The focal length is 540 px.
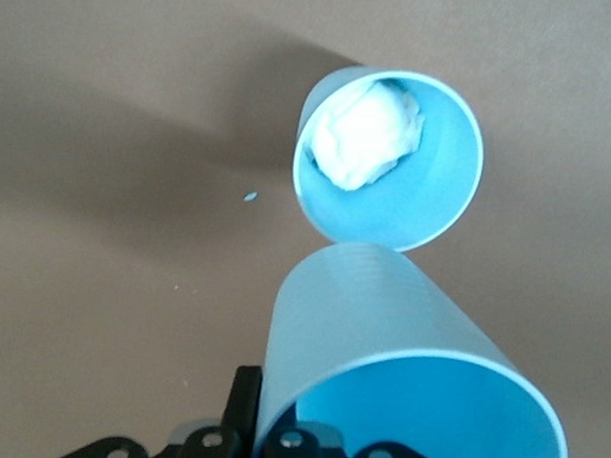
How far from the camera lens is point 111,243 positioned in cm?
30.5

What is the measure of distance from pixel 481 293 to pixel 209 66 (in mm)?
213

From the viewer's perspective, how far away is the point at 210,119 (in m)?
0.280

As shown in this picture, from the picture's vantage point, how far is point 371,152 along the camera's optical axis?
0.842 feet

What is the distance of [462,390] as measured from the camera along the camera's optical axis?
171mm

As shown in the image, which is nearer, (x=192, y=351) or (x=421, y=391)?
(x=421, y=391)

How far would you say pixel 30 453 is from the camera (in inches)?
14.38

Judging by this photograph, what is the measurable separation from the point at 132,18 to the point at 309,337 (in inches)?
7.71

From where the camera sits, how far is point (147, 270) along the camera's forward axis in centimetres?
31.4

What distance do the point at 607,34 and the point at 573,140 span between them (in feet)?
0.188

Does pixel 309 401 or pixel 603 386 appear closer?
pixel 309 401

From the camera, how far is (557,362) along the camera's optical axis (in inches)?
14.52

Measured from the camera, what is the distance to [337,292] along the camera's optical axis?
152 mm

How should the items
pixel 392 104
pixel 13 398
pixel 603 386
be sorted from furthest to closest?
pixel 603 386 → pixel 13 398 → pixel 392 104

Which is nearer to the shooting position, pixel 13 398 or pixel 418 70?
pixel 418 70

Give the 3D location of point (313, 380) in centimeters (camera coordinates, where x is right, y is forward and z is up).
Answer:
(0.2, 11.6, -3.2)

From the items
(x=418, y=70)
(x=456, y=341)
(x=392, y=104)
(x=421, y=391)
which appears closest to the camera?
(x=456, y=341)

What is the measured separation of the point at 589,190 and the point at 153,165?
0.819 feet

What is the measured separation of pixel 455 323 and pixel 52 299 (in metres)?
0.262

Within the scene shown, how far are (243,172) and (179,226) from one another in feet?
0.160

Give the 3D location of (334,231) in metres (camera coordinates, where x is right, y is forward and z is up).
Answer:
(0.013, 0.244, -0.001)

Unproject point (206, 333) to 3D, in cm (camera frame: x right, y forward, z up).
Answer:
(-6.1, 33.6, -6.4)

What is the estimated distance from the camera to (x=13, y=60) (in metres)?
0.260
